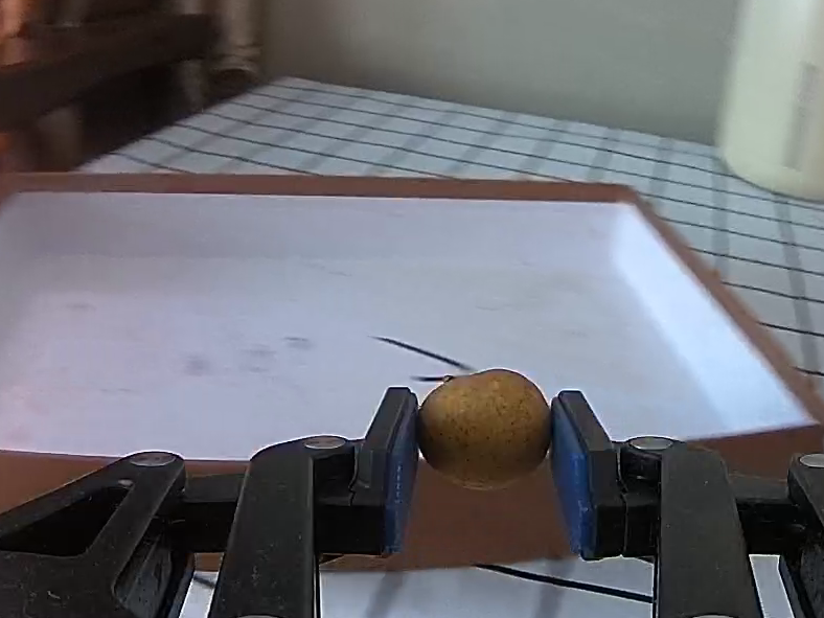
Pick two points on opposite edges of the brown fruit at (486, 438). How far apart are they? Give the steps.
True span ~ 2.1 cm
Endpoints: (474, 373), (496, 487)
Apparent span = sqrt((496 - 474)**2 + (487 - 373)**2) = 116 px
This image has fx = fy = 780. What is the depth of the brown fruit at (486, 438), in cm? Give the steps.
Depth = focal length * true span / apparent span = 780 * 2.1 / 116 = 14.1 cm
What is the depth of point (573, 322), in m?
0.36
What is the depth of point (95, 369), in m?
0.29
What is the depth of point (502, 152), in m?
0.60
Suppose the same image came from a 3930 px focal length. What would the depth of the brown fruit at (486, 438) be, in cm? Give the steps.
Depth = focal length * true span / apparent span = 3930 * 2.1 / 116 = 71.1 cm
